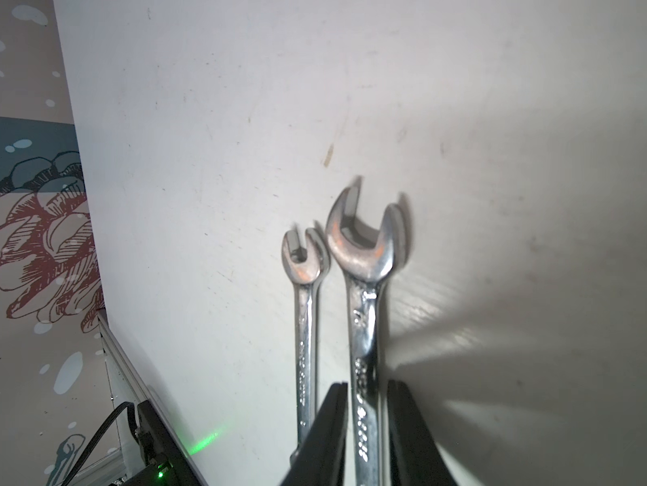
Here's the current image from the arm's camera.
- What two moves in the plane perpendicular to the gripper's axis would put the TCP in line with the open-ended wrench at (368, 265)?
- Right: 0.1 cm and up: 4.5 cm.
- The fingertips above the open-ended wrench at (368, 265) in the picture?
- No.
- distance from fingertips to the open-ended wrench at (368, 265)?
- Approximately 4.5 cm.
